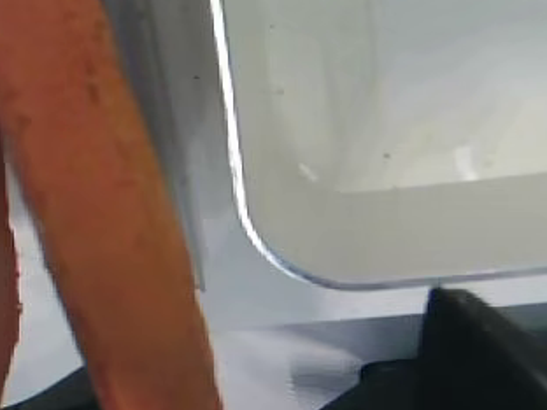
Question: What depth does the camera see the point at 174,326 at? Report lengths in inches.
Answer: 4.4 inches.

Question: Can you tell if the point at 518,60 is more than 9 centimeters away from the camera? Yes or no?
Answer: Yes.

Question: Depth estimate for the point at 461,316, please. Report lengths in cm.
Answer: 11.1 centimeters.

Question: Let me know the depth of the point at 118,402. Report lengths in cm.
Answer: 11.5 centimeters.

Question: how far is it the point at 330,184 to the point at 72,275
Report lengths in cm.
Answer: 11.9 centimeters.

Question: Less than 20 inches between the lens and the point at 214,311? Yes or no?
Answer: Yes.

